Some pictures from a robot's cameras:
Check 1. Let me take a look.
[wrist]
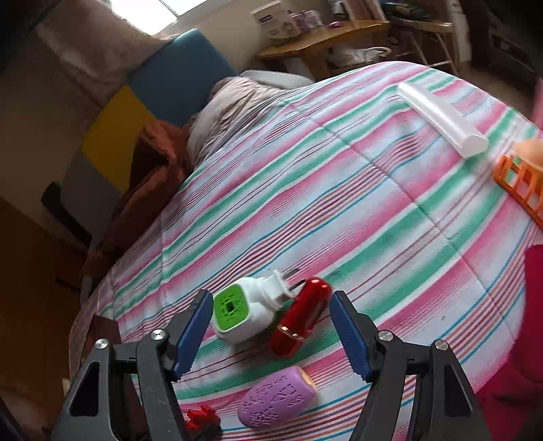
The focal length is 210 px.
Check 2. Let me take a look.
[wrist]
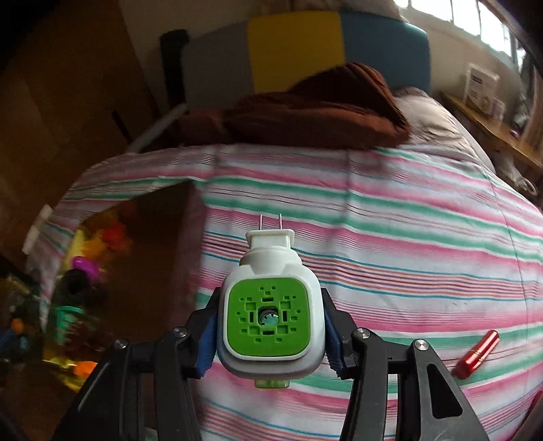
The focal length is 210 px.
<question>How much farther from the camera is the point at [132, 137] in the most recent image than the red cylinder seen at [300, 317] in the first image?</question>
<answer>86.9 centimeters.</answer>
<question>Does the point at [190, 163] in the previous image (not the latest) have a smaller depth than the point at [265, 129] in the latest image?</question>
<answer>No.</answer>
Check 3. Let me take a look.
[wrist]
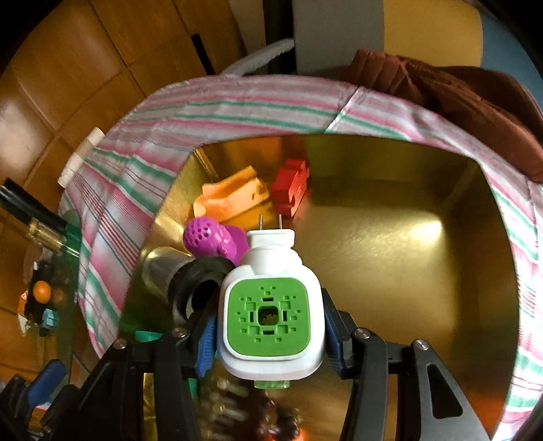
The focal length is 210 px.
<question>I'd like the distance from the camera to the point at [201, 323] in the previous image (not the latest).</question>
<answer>Around 8.1 centimeters.</answer>
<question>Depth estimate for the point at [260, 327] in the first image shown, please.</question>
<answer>Around 15.5 centimeters.</answer>
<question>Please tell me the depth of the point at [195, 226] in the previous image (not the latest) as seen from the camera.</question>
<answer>Around 22.3 centimeters.</answer>
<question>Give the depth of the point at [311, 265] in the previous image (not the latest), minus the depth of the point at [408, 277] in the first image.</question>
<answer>7.9 centimeters.</answer>
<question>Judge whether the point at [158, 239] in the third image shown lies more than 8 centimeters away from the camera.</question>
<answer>Yes.</answer>
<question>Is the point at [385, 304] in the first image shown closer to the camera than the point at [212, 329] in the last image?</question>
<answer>No.</answer>
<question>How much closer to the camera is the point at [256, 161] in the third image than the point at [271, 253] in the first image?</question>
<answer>3.4 centimeters.</answer>
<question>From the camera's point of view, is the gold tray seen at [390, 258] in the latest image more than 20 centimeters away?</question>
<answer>No.</answer>
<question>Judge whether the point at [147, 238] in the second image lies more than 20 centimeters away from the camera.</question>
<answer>Yes.</answer>
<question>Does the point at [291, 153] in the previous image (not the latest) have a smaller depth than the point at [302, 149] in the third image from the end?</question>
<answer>No.</answer>
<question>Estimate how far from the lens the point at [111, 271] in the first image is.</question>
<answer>Around 43.7 centimeters.</answer>
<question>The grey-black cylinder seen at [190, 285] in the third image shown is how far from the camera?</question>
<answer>Around 11.1 centimeters.</answer>
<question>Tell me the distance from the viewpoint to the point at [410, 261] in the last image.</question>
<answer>Around 14.1 centimeters.</answer>
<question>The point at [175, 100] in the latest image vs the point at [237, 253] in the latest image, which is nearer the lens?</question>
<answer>The point at [237, 253] in the latest image.</answer>
